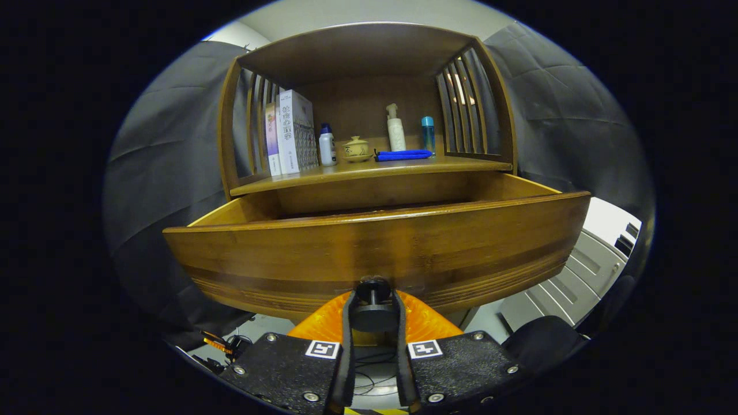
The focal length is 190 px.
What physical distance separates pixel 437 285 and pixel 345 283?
80 millimetres

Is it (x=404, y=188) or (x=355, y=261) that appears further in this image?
(x=404, y=188)

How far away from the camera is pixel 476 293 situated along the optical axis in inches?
6.15

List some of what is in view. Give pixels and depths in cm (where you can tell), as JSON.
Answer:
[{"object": "dark round knob", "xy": [373, 288], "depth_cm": 13.9}, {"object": "countertop", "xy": [369, 171], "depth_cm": 28.1}, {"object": "blue cap", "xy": [326, 128], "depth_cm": 44.8}, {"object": "drawer", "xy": [375, 253], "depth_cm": 13.7}, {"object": "wooden cabinet", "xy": [369, 57]}]

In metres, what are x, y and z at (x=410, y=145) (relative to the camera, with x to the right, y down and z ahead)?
(0.122, -0.265, 0.579)

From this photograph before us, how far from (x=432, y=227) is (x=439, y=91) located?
0.638 meters

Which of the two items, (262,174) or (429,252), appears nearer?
(429,252)

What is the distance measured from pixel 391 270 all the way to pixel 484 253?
8.1 centimetres

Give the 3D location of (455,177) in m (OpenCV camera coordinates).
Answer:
(0.191, -0.101, 0.410)

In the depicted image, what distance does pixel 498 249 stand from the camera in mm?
139

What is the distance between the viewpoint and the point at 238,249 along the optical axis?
5.40 inches

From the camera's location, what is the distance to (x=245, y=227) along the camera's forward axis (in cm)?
13.0

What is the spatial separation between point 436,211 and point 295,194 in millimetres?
380

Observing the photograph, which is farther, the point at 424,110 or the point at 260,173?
the point at 424,110

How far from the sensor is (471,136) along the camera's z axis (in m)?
0.390

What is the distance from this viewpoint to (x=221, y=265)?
14.6 cm

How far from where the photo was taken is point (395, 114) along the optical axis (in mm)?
494

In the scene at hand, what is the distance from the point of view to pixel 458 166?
27.3 centimetres
